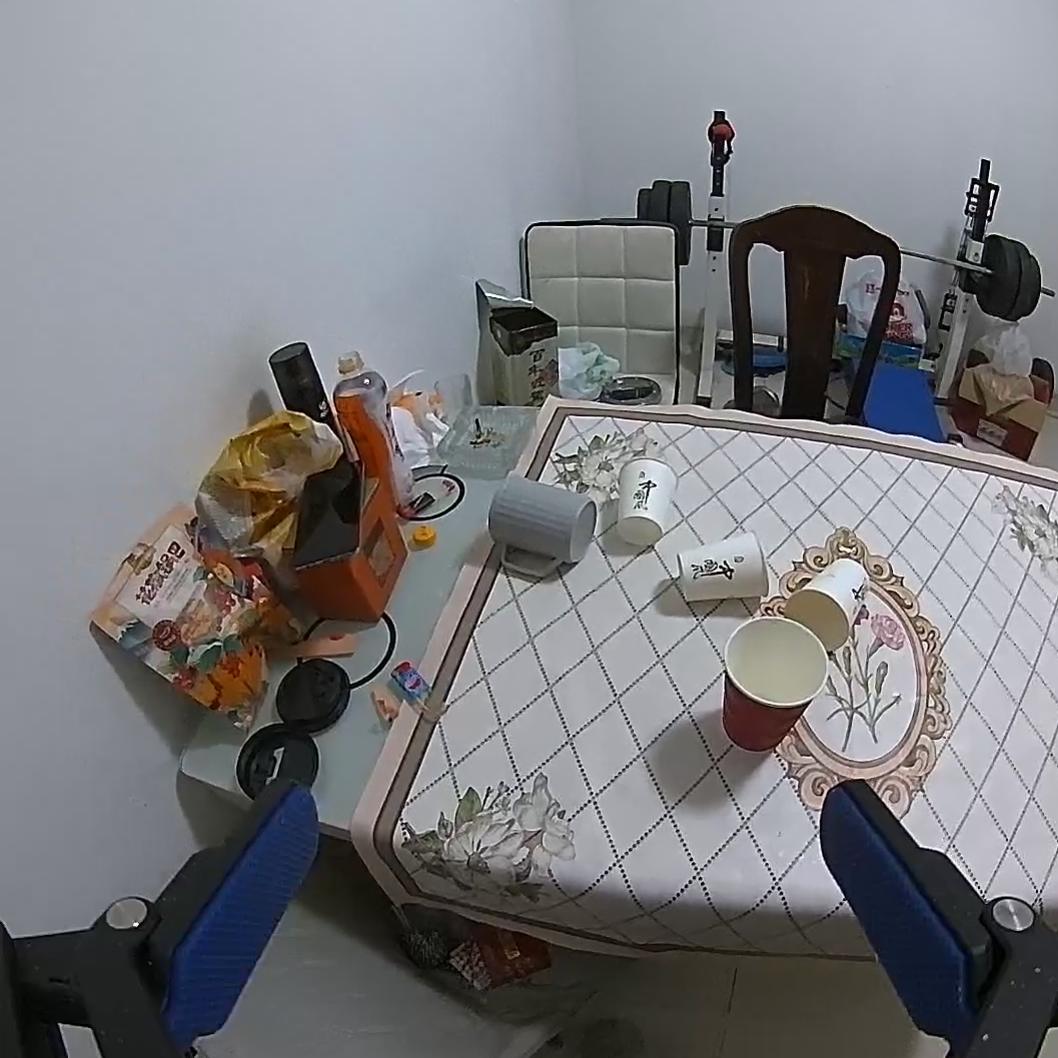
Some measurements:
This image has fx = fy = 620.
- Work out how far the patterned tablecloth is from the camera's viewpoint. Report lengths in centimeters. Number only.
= 52.4
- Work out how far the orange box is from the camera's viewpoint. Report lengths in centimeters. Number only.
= 59.3
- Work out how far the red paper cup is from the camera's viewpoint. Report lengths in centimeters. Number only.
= 47.7
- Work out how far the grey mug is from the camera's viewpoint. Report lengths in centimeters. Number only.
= 68.3
